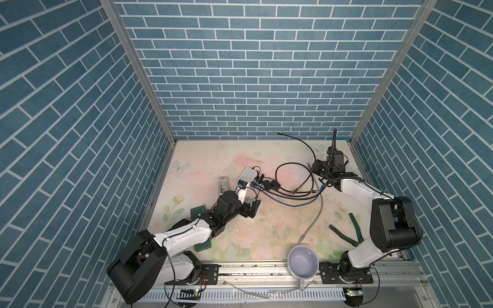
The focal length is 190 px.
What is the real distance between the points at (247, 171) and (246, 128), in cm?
30.7
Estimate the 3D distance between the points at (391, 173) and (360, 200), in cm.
49.1
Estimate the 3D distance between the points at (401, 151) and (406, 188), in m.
0.163
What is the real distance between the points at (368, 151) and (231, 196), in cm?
90.3
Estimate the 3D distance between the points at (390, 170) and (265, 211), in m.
0.654
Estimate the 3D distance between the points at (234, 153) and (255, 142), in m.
0.158
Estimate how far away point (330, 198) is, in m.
0.977
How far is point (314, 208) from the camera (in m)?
0.943
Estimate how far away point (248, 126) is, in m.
1.204
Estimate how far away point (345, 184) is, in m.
0.657
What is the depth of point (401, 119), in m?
0.871
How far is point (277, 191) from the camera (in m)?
0.988
